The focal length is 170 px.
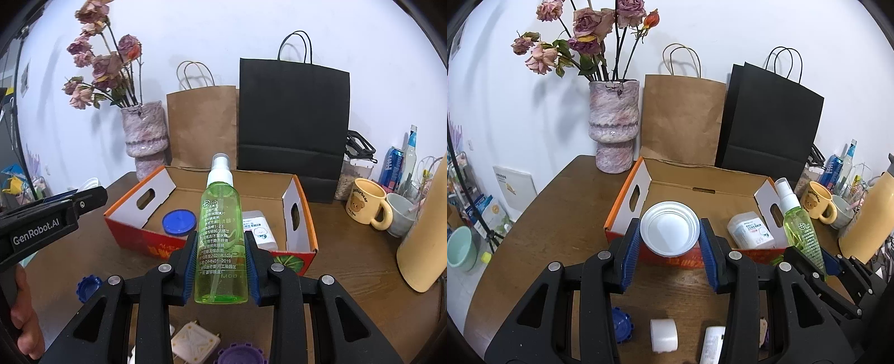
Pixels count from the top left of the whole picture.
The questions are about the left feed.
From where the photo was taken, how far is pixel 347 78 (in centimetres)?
23.1

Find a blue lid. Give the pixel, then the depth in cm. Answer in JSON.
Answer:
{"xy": [179, 221], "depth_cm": 31.3}

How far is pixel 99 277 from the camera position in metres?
0.186

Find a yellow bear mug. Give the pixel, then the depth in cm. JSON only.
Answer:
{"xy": [366, 201], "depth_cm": 27.2}

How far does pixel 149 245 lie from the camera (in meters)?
0.235

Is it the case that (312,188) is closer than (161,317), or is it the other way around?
(161,317)

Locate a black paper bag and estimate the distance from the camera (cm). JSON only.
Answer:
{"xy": [293, 112], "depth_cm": 30.9}

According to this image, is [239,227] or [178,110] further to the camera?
[178,110]

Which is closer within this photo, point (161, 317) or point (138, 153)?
point (161, 317)

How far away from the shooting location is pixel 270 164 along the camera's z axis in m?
0.373

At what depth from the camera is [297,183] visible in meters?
0.316

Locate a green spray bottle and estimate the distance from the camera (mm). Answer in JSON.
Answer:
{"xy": [221, 230], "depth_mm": 102}

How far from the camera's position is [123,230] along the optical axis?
234mm

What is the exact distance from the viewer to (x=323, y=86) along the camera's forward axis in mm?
262

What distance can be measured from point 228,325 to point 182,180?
0.348 meters

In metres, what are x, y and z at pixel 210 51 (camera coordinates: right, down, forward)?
(-0.030, -0.379, 0.358)

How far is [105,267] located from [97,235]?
10.0cm

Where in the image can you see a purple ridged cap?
(240, 356)

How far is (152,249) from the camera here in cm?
23.9

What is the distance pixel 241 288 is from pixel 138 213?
29.1 cm

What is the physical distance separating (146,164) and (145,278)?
448mm

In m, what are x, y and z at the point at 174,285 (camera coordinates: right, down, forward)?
(-0.021, 0.043, 0.066)
